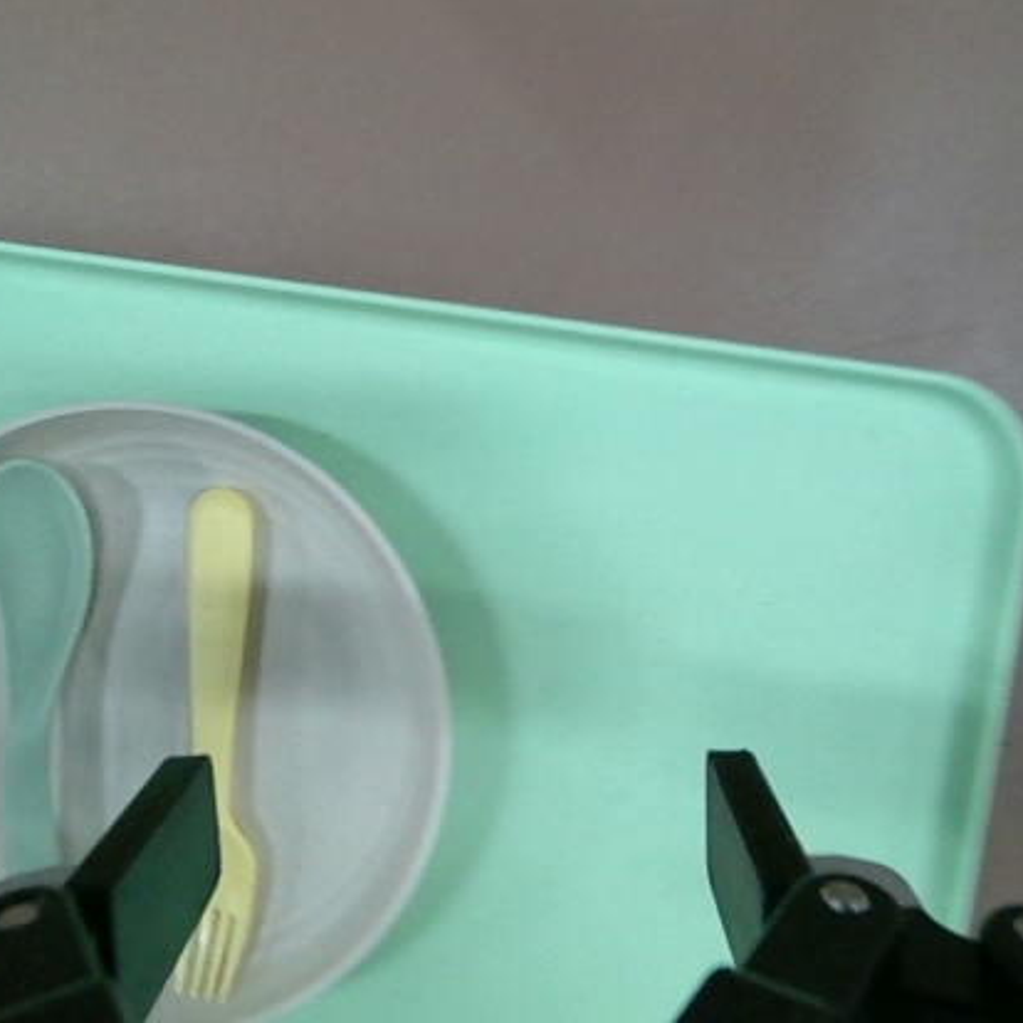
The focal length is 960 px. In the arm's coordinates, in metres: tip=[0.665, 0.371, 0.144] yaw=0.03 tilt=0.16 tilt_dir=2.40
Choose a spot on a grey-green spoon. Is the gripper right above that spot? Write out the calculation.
Grey-green spoon: at (33, 515)
Going straight down, the gripper lands at: (537, 618)
Error right in the image ≈ -0.152 m
Error up in the image ≈ 0.036 m
Image right, in the arm's axes = (cos(yaw), sin(yaw)) = (cos(0.03), sin(0.03)) = (1.000, 0.030)
Image up, in the arm's axes = (-sin(yaw), cos(yaw)) = (-0.030, 1.000)
Move = error right * image right + error up * image up = -0.152 * (1.000, 0.030) + 0.036 * (-0.030, 1.000) = (-0.153, 0.031) m
Target = tip + move = (0.665, 0.371) + (-0.153, 0.031) = (0.512, 0.402) m
Length of the move = sqrt((-0.153)^2 + 0.031^2) = 0.156 m
Lined up (within 0.02 m)? 0.156 >= 0.02, so no
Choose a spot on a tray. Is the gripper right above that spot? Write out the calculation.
Tray: at (680, 547)
Going straight down, the gripper lands at: (537, 618)
Error right in the image ≈ 0.046 m
Error up in the image ≈ 0.022 m
Image right, in the arm's axes = (cos(yaw), sin(yaw)) = (cos(0.03), sin(0.03)) = (1.000, 0.030)
Image up, in the arm's axes = (-sin(yaw), cos(yaw)) = (-0.030, 1.000)
Move = error right * image right + error up * image up = 0.046 * (1.000, 0.030) + 0.022 * (-0.030, 1.000) = (0.045, 0.023) m
Target = tip + move = (0.665, 0.371) + (0.045, 0.023) = (0.710, 0.394) m
Length of the move = sqrt(0.045^2 + 0.023^2) = 0.051 m
Lined up (within 0.02 m)? 0.051 >= 0.02, so no
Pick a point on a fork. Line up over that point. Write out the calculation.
Fork: at (226, 579)
Going straight down, the gripper lands at: (537, 618)
Error right in the image ≈ -0.098 m
Error up in the image ≈ 0.014 m
Image right, in the arm's axes = (cos(yaw), sin(yaw)) = (cos(0.03), sin(0.03)) = (1.000, 0.030)
Image up, in the arm's axes = (-sin(yaw), cos(yaw)) = (-0.030, 1.000)
Move = error right * image right + error up * image up = -0.098 * (1.000, 0.030) + 0.014 * (-0.030, 1.000) = (-0.098, 0.011) m
Target = tip + move = (0.665, 0.371) + (-0.098, 0.011) = (0.567, 0.382) m
Length of the move = sqrt((-0.098)^2 + 0.011^2) = 0.099 m
Lined up before moving (within 0.02 m)? 0.099 >= 0.02, so no
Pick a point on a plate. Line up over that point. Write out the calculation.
Plate: at (339, 777)
Going straight down, the gripper lands at: (537, 618)
Error right in the image ≈ -0.065 m
Error up in the image ≈ -0.051 m
Image right, in the arm's axes = (cos(yaw), sin(yaw)) = (cos(0.03), sin(0.03)) = (1.000, 0.030)
Image up, in the arm's axes = (-sin(yaw), cos(yaw)) = (-0.030, 1.000)
Move = error right * image right + error up * image up = -0.065 * (1.000, 0.030) + (-0.051) * (-0.030, 1.000) = (-0.063, -0.053) m
Target = tip + move = (0.665, 0.371) + (-0.063, -0.053) = (0.602, 0.318) m
Length of the move = sqrt((-0.063)^2 + (-0.053)^2) = 0.082 m
Lined up before moving (within 0.02 m)? 0.082 >= 0.02, so no
